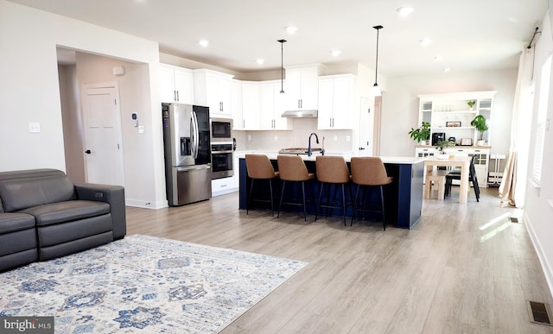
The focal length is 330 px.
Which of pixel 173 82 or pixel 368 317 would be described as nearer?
pixel 368 317

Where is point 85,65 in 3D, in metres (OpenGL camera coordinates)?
(-3.42, 1.83, -5.96)

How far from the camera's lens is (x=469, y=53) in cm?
622

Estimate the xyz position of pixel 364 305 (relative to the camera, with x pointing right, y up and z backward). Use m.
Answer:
(0.63, -1.00, -2.38)

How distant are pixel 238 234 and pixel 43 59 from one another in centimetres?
317

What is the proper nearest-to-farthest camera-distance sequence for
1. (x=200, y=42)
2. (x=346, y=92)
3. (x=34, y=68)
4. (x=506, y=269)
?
(x=506, y=269)
(x=34, y=68)
(x=200, y=42)
(x=346, y=92)

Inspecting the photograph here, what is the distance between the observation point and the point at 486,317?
2.23 m

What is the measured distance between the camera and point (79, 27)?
439 cm

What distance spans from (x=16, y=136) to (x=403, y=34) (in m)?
5.22

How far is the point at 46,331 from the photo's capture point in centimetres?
208

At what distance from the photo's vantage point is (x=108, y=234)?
12.2 feet

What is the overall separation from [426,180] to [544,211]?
322 cm

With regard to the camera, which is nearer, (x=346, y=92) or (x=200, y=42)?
(x=200, y=42)

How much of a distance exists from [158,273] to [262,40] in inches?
154

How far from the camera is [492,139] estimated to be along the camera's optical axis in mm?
7934

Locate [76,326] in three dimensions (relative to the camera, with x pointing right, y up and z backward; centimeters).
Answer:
(-127, -101, -210)

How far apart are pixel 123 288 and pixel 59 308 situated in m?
0.44

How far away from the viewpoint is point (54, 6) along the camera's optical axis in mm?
3863

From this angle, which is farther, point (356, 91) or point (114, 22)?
point (356, 91)

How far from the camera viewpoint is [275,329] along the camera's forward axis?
82.7 inches

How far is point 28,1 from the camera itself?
3701 millimetres

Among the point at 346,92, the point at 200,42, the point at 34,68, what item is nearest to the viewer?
the point at 34,68

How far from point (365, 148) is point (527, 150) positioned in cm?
317
